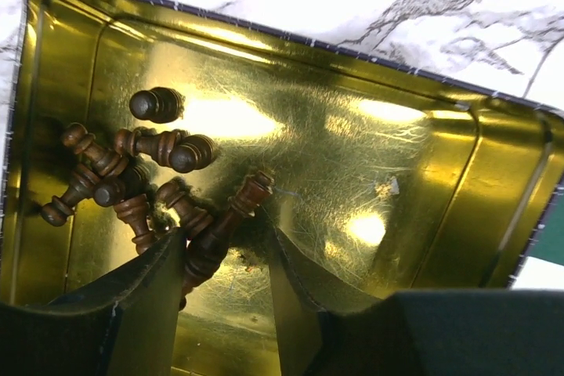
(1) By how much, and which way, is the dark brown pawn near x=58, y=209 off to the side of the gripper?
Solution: The left/right gap between the gripper fingers and the dark brown pawn near x=58, y=209 measures 7.0 centimeters to the left.
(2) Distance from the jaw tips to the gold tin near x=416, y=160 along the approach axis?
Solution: To be level with the gold tin near x=416, y=160, the gripper must still advance 2.3 centimeters.
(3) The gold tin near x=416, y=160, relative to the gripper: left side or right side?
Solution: To grasp the gold tin near x=416, y=160, the jaws have to slide right.
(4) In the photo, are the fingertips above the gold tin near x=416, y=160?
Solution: No.
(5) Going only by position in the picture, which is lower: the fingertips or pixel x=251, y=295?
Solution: In the picture, pixel x=251, y=295 appears lower than the fingertips.
